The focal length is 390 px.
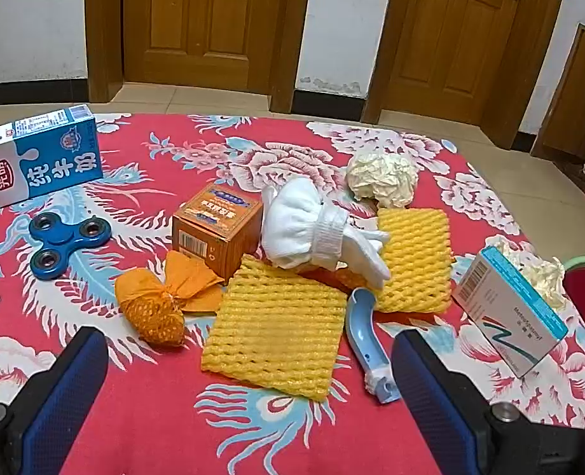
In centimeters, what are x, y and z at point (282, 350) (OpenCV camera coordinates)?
(-0.5, 6.4, 21.7)

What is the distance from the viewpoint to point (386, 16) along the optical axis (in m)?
1.517

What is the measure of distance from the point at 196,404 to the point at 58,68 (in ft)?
6.224

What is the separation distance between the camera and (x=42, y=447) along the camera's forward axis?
0.061m

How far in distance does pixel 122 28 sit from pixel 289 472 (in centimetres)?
207.5

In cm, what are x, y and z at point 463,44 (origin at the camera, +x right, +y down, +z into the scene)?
(97.1, -104.4, 183.1)

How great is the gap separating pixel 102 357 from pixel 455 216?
0.360m

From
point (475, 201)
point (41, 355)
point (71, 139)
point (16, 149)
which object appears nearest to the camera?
point (41, 355)

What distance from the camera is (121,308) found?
0.213 meters

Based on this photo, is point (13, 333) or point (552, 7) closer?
point (13, 333)

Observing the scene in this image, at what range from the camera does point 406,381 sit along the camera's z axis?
0.104 m

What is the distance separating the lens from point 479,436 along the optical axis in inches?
2.60

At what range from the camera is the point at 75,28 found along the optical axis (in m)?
1.383

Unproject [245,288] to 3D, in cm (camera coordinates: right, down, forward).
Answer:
(-2.9, 3.2, 24.2)

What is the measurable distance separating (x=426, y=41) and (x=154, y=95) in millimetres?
1446

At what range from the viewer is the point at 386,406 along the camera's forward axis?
21.5 centimetres

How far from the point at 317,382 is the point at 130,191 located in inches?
9.20

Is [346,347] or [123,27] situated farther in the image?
[123,27]

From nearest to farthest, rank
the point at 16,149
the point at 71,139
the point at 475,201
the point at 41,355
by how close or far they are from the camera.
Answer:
the point at 41,355, the point at 16,149, the point at 71,139, the point at 475,201

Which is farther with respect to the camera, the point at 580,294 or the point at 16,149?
the point at 580,294

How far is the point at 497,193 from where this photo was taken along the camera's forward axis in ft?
5.255

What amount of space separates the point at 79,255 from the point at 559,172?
8.363 ft

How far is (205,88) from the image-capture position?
1890mm
